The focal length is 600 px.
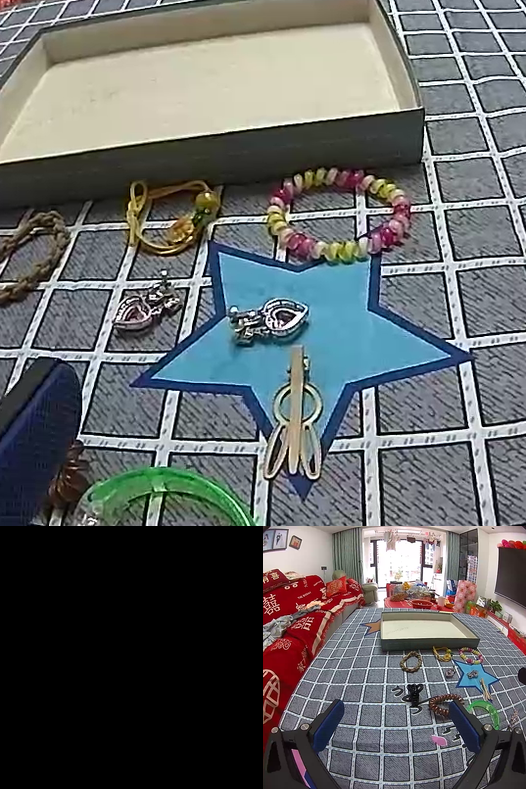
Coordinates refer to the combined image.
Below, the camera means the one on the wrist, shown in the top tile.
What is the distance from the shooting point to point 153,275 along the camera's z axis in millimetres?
294

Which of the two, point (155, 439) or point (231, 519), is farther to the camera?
point (155, 439)

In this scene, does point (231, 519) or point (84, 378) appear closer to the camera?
point (231, 519)

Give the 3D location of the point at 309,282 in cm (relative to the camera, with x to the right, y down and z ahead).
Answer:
(2.1, 0.9, 27.5)

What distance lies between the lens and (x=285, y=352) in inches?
9.85

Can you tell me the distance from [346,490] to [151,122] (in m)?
0.28

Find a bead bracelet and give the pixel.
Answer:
[338, 214]

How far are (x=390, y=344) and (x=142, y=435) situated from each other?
0.11m

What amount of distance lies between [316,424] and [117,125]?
0.26 meters

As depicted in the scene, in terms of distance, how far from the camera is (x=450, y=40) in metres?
0.43

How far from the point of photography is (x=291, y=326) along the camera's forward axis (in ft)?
0.83

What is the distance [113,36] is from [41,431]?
0.45 meters

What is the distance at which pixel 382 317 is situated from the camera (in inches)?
10.05

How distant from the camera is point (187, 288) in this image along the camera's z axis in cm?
28.4

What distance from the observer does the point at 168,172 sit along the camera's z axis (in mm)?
327

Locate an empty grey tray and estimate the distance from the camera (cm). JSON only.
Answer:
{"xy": [191, 165], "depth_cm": 32.5}

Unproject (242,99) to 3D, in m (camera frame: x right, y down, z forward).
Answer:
(-0.015, -0.109, 0.394)

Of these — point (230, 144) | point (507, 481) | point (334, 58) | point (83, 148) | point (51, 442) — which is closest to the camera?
point (51, 442)

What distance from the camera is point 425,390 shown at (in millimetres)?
227
